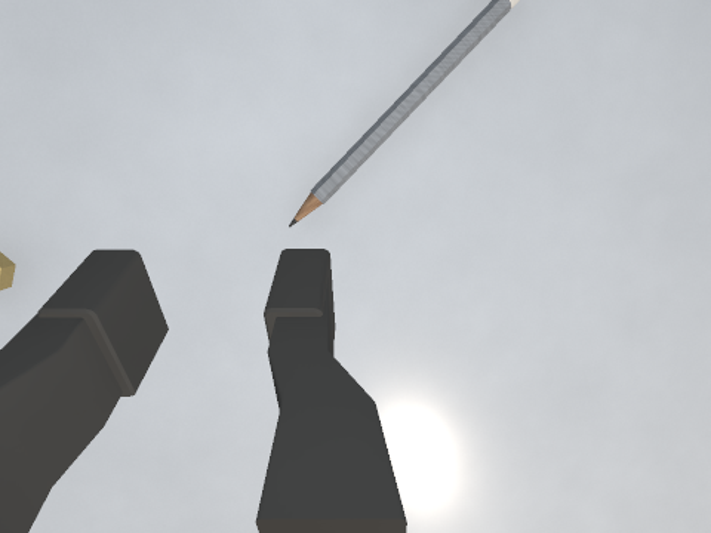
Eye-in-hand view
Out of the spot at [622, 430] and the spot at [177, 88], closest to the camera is the spot at [177, 88].
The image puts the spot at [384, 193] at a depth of 18 cm.
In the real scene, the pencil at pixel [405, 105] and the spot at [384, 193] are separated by 4 cm, point to point.
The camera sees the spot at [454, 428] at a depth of 21 cm.
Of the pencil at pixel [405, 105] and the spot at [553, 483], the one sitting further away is the spot at [553, 483].
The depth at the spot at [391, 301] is 19 cm.
